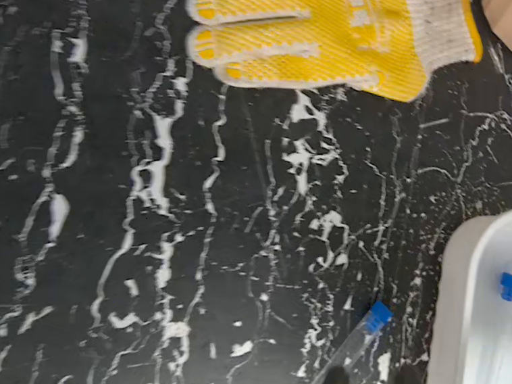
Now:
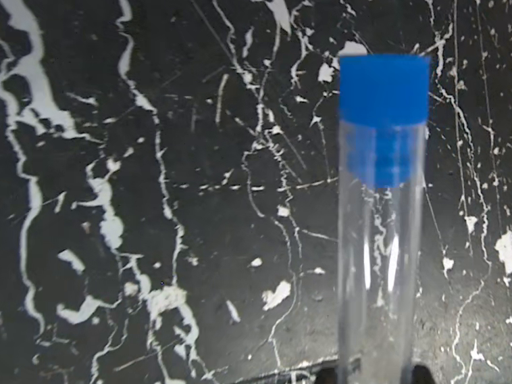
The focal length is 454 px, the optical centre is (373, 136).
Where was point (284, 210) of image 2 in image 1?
[264, 296]
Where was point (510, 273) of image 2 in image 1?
[382, 380]
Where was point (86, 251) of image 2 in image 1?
[142, 284]
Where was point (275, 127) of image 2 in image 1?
[277, 245]
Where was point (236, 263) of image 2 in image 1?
[225, 320]
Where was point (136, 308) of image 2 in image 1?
[156, 330]
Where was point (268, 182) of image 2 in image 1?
[261, 276]
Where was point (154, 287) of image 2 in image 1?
[172, 320]
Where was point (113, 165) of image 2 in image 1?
[179, 238]
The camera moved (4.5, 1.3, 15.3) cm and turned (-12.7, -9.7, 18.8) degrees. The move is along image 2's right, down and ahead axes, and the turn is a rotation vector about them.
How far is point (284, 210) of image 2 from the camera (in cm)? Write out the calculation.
Match in image 1: (264, 296)
Lens distortion: small, but non-square pixels can throw off triangulation
Depth ≈ 20.2 cm
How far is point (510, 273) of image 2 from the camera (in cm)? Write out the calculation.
Match in image 1: (382, 380)
Lens distortion: small, but non-square pixels can throw off triangulation
Depth ≈ 22.5 cm
